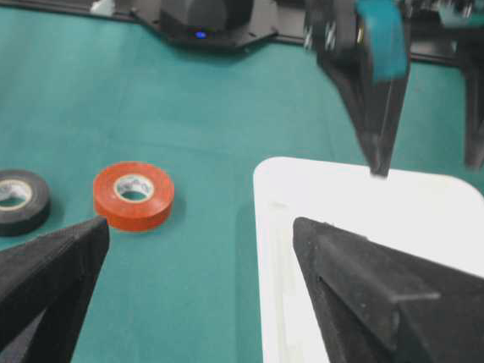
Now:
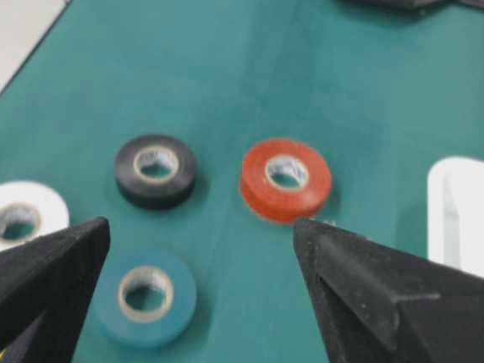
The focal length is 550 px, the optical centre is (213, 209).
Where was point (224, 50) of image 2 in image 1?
[71, 94]
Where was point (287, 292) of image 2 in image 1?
[142, 288]
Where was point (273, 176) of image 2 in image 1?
[122, 192]
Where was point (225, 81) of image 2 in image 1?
[73, 120]
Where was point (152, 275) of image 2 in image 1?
hidden
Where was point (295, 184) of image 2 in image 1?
[142, 196]
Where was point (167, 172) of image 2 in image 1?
[22, 200]
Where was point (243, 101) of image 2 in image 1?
[91, 135]
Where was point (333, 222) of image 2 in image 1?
[180, 226]
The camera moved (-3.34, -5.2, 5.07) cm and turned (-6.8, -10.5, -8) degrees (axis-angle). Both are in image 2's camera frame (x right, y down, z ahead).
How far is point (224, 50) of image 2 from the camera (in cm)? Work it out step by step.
In image 1: (71, 94)
Lens distortion: small
With the camera's turn undone = (71, 94) rotated by (6.8, 10.5, 8) degrees = (193, 16)
Disparity in y = 16 − 50 = -34 px
Pixels from centre = 16 − 209 = -193 px
Depth = (focal length × move down − pixels from centre × move ahead) / disparity = (550 × (-5.2) − (-193) × 5.07) / (-34) = (-2860 − (-978.51)) / (-34) = -1881.49 / (-34) = 55.3 cm
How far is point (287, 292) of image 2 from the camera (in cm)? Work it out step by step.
In image 1: (142, 288)
Lens distortion: small
With the camera's turn undone = (142, 288) rotated by (6.8, 10.5, 8) degrees = (238, 218)
Disparity in y = 218 − 292 = -74 px
Pixels from centre = 218 − 209 = 9 px
Depth = (focal length × move down − pixels from centre × move ahead) / disparity = (550 × (-5.2) − 9 × 5.07) / (-74) = (-2860 − 45.63) / (-74) = -2905.63 / (-74) = 39.3 cm
